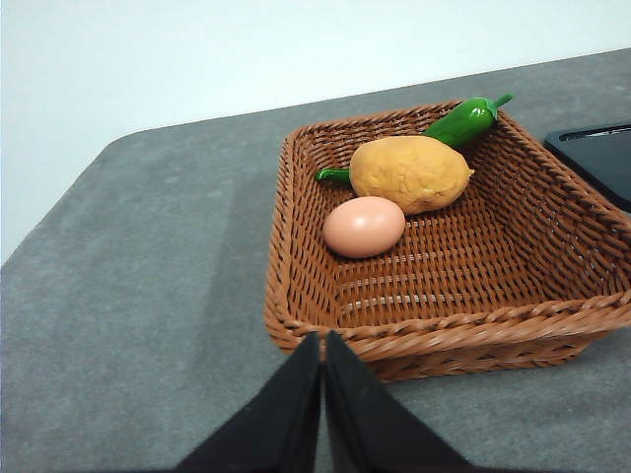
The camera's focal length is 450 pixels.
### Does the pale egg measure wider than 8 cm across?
Nope

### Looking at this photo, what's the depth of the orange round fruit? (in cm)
33.4

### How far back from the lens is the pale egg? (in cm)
31.0

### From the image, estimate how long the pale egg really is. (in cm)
6.0

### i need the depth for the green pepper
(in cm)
38.1

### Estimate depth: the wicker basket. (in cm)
24.4

